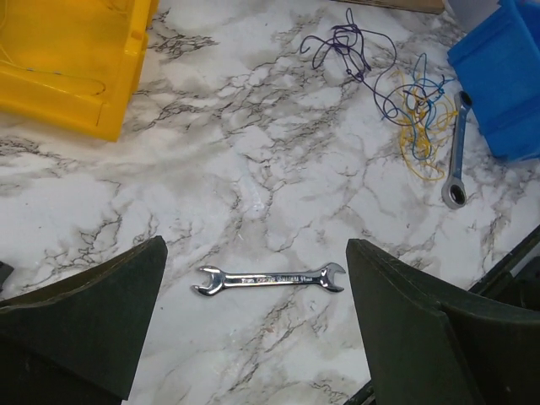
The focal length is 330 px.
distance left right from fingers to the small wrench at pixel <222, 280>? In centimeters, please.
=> Should be 3.5 centimeters left.
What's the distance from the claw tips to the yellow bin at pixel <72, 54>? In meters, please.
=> It measures 0.252 meters.
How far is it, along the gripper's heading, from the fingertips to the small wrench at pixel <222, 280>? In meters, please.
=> About 0.047 meters along the axis.
